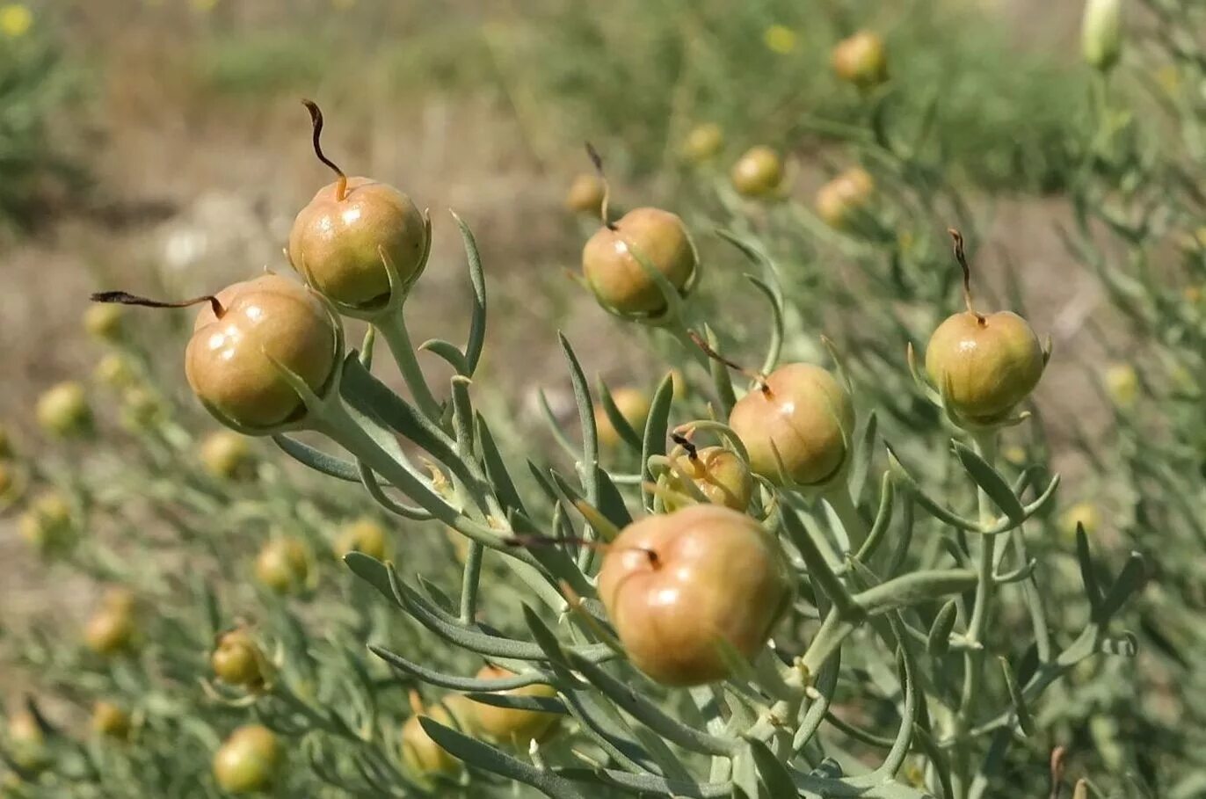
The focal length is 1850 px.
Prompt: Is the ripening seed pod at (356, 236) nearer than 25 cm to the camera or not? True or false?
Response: True.

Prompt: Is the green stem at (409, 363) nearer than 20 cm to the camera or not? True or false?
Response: True.

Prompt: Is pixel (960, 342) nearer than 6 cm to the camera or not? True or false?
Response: False.

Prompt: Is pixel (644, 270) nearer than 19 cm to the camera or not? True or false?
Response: True.

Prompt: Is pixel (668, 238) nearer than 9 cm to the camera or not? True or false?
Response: False.

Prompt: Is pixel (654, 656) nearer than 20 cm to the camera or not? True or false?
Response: True.

